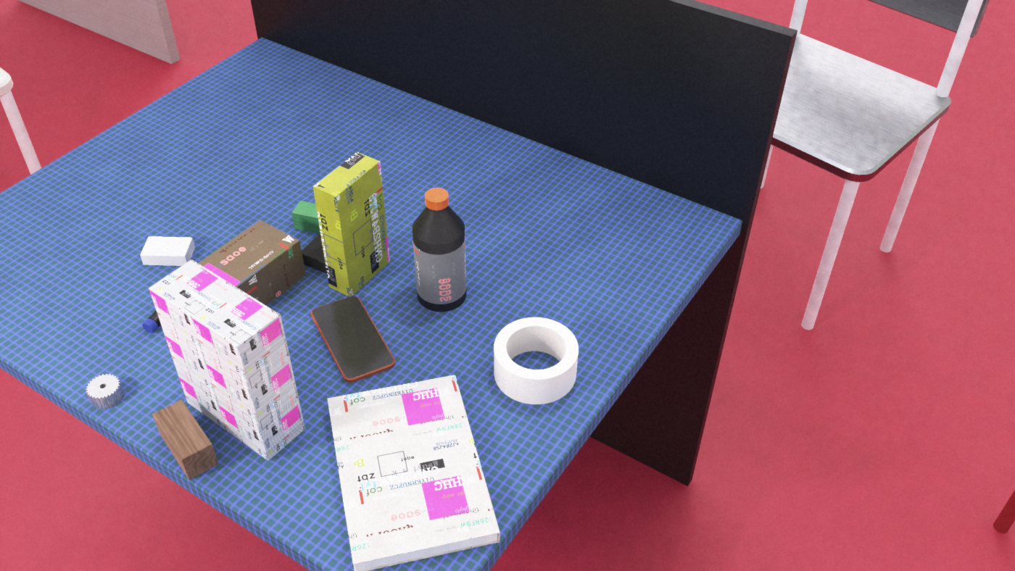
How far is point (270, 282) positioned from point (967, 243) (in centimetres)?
191.6

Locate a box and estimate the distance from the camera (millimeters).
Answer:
[259,261], 1317 millimeters

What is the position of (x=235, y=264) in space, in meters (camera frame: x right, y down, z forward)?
(-0.365, -0.029, 1.313)

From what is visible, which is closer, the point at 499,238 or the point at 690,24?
the point at 690,24

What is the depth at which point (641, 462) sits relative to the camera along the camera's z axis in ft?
6.569

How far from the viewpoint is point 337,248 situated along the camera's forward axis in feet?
4.290

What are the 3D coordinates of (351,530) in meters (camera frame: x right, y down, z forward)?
(-0.170, 0.268, 1.069)

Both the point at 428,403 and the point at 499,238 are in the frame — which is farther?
the point at 499,238

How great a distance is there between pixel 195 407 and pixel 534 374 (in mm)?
424

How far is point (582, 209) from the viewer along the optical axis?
1.509 m

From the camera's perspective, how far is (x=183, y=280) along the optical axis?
1.094 meters

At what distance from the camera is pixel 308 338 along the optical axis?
130.4cm

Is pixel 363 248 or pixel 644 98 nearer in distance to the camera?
pixel 363 248

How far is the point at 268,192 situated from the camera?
153.3cm

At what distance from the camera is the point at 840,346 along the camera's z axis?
224.5 centimetres

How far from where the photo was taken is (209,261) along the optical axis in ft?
4.320

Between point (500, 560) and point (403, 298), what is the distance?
70.2 cm

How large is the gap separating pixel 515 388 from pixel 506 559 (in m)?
0.734
